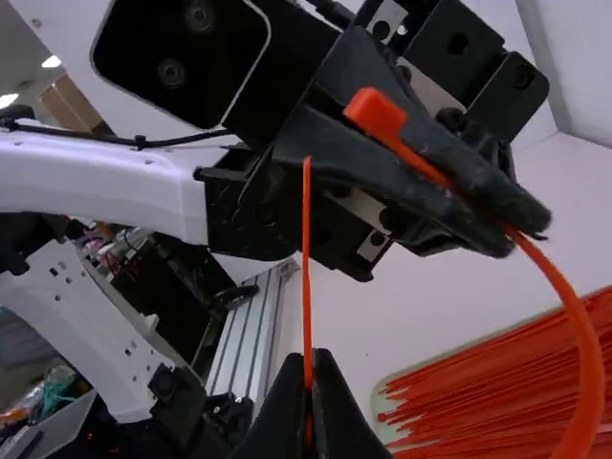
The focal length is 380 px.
| the spot at (197, 291) distance from viewpoint | 2.16 meters. |
| farther from lens, the spot at (35, 61) or the spot at (260, 319) | The spot at (35, 61). |
| depth at the spot at (84, 398) | 1.31 meters. |
| closest between the spot at (557, 90) and the spot at (153, 236) | The spot at (557, 90). |
| depth of the spot at (463, 280) | 0.56 meters. |
| estimated 3D distance, the spot at (35, 61) to the spot at (463, 280) | 4.21 meters. |
| point-to-point distance the spot at (84, 398)–the spot at (153, 236) | 0.92 meters. |
